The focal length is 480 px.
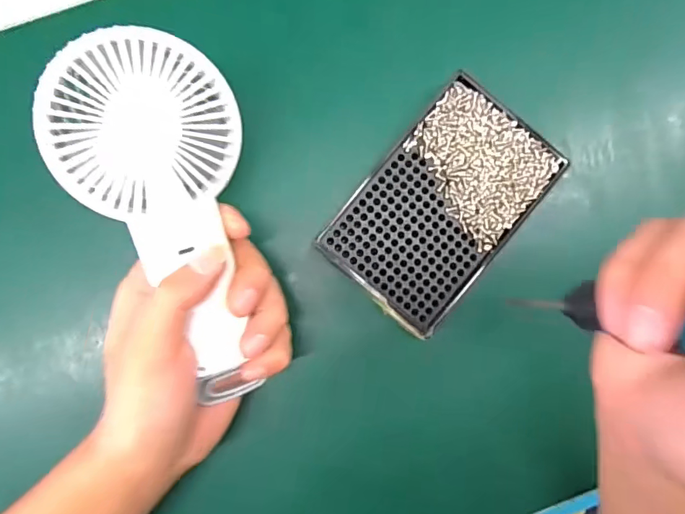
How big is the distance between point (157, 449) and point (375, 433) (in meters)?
0.155

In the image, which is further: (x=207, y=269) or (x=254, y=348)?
(x=254, y=348)

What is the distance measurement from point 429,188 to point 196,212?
0.141m

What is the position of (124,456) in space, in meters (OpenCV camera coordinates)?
(-0.099, 0.090, 0.219)

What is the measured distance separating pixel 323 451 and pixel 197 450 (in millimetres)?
98

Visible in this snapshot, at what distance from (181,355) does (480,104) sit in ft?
0.716

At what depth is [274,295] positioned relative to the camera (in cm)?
25.0

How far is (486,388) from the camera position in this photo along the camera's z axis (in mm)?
329

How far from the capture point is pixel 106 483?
0.227m

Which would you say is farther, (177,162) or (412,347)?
(412,347)

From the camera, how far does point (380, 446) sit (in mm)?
330

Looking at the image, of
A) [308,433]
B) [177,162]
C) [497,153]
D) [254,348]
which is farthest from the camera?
[308,433]

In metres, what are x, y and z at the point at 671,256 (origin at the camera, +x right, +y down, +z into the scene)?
(0.104, 0.000, 0.153)

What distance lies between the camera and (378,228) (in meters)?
0.292

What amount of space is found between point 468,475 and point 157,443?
0.204m

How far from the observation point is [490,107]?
290 millimetres

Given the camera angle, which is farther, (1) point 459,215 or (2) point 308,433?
(2) point 308,433

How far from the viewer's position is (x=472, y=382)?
1.085 ft

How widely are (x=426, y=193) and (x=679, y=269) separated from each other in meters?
0.159

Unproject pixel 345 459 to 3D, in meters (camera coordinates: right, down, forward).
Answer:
(0.002, 0.136, 0.327)

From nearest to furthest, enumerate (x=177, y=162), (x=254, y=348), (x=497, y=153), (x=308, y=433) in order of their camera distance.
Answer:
(x=177, y=162) < (x=254, y=348) < (x=497, y=153) < (x=308, y=433)

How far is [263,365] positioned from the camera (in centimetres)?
25.1

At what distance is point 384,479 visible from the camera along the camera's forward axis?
326mm
